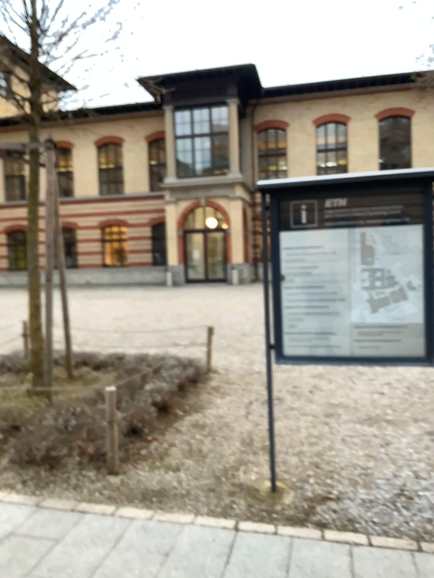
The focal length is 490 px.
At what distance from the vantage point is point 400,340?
2961mm

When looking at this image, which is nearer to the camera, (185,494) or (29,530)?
(29,530)

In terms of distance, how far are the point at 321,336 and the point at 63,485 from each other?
194cm

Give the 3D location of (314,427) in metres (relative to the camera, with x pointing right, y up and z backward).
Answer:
(0.85, -1.25, -4.25)

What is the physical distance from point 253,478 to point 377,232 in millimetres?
1830

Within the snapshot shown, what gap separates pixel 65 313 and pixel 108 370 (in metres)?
0.85

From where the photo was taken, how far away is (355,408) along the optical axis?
15.5 feet

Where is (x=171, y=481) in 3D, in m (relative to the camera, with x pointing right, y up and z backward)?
(-0.30, -1.34, -3.30)

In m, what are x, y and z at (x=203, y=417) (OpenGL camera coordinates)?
(-0.12, -1.24, -4.47)

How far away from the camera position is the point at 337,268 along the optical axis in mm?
3033

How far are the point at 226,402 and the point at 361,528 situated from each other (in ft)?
7.50

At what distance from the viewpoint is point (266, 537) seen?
8.54 feet

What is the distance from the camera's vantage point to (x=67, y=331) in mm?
4582

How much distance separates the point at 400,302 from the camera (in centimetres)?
296

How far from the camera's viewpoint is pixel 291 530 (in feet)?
8.80

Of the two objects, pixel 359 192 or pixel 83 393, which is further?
pixel 83 393

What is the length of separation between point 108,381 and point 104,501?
1770mm

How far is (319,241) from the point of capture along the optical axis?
10.0 feet

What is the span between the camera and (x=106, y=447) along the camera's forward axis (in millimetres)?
3658

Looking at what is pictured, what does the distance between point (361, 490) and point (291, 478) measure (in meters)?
0.46

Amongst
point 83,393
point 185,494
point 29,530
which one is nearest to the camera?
point 29,530

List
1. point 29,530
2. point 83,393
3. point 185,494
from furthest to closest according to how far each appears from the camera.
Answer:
point 83,393 > point 185,494 > point 29,530
